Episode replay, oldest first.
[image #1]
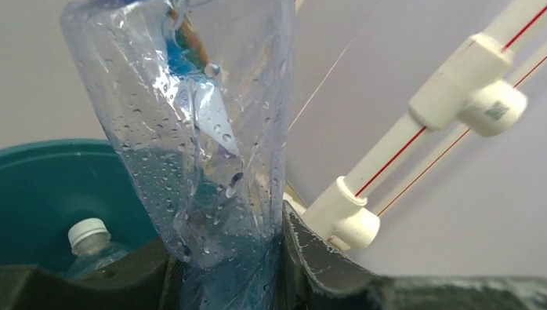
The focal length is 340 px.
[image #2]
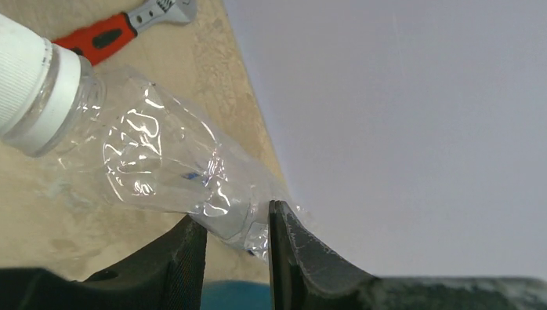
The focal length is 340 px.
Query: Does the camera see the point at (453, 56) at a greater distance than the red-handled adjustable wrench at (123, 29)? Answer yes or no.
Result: Yes
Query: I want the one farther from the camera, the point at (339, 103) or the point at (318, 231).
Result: The point at (318, 231)
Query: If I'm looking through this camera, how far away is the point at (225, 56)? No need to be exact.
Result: Around 0.52 meters
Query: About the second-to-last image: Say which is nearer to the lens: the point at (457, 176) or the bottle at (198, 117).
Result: The bottle at (198, 117)
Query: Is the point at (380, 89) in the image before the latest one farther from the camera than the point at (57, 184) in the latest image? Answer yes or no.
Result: Yes
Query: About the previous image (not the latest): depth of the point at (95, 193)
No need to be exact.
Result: Around 0.28 meters
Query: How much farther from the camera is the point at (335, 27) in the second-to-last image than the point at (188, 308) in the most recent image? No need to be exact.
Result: 0.66 meters
